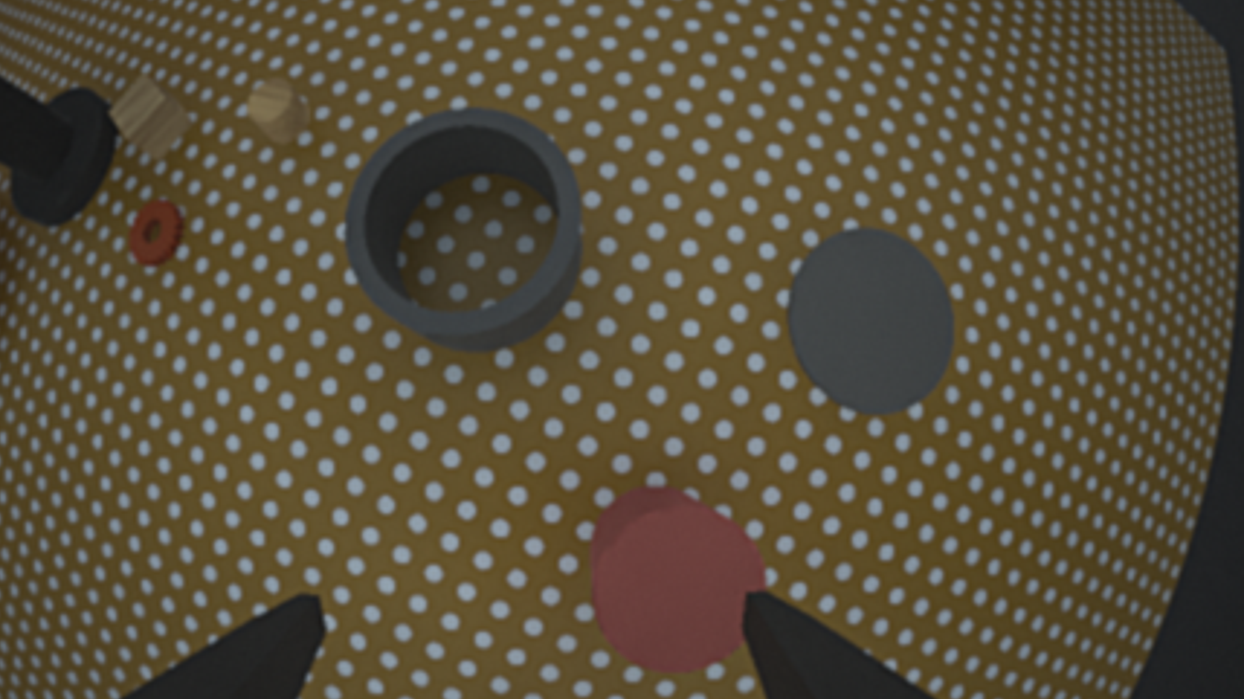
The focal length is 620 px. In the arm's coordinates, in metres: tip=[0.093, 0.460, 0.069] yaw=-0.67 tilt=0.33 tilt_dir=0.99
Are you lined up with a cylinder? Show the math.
Cylinder: pixel (671, 578)
Going straight down, the gripper lands at: (554, 538)
Gap right in the image ≈ 0.039 m
Gap up in the image ≈ 0.000 m
Image right, in the arm's axes = (cos(yaw), sin(yaw)) = (cos(-0.67), sin(-0.67)) = (0.784, -0.621)
Image up, in the arm's axes = (-sin(yaw), cos(yaw)) = (0.621, 0.784)
Move = gap right × image right + gap up × image up = 0.039 × (0.784, -0.621) + 0.000 × (0.621, 0.784) = (0.031, -0.024) m
Goal = tip + move = (0.093, 0.460) + (0.031, -0.024) = (0.124, 0.436) m
Length of the move = √(0.031² + (-0.024)²) = 0.039 m
Lined up (within 0.02 m)? 0.039 ≥ 0.02, so no
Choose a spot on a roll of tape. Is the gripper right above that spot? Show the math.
Roll of tape: pixel (424, 172)
Going straight down, the gripper lands at: (554, 538)
Gap right in the image ≈ -0.053 m
Gap up in the image ≈ 0.158 m
Image right, in the arm's axes = (cos(yaw), sin(yaw)) = (cos(-0.67), sin(-0.67)) = (0.784, -0.621)
Image up, in the arm's axes = (-sin(yaw), cos(yaw)) = (0.621, 0.784)
Move = gap right × image right + gap up × image up = -0.053 × (0.784, -0.621) + 0.158 × (0.621, 0.784) = (0.057, 0.157) m
Goal = tip + move = (0.093, 0.460) + (0.057, 0.157) = (0.150, 0.617) m
Length of the move = √(0.057² + 0.157²) = 0.167 m
Lined up (within 0.02 m)? 0.167 ≥ 0.02, so no
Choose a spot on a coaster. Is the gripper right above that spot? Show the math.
Coaster: pixel (871, 320)
Going straight down, the gripper lands at: (554, 538)
Gap right in the image ≈ 0.147 m
Gap up in the image ≈ 0.091 m
Image right, in the arm's axes = (cos(yaw), sin(yaw)) = (cos(-0.67), sin(-0.67)) = (0.784, -0.621)
Image up, in the arm's axes = (-sin(yaw), cos(yaw)) = (0.621, 0.784)
Move = gap right × image right + gap up × image up = 0.147 × (0.784, -0.621) + 0.091 × (0.621, 0.784) = (0.172, -0.020) m
Goal = tip + move = (0.093, 0.460) + (0.172, -0.020) = (0.265, 0.440) m
Length of the move = √(0.172² + (-0.020)²) = 0.173 m
Lined up (within 0.02 m)? 0.173 ≥ 0.02, so no
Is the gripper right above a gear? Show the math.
Gear: pixel (166, 236)
Going straight down, the gripper lands at: (554, 538)
Gap right in the image ≈ -0.201 m
Gap up in the image ≈ 0.144 m
Image right, in the arm's axes = (cos(yaw), sin(yaw)) = (cos(-0.67), sin(-0.67)) = (0.784, -0.621)
Image up, in the arm's axes = (-sin(yaw), cos(yaw)) = (0.621, 0.784)
Move = gap right × image right + gap up × image up = -0.201 × (0.784, -0.621) + 0.144 × (0.621, 0.784) = (-0.068, 0.238) m
Goal = tip + move = (0.093, 0.460) + (-0.068, 0.238) = (0.025, 0.698) m
Length of the move = √((-0.068)² + 0.238²) = 0.248 m
Lined up (within 0.02 m)? 0.248 ≥ 0.02, so no
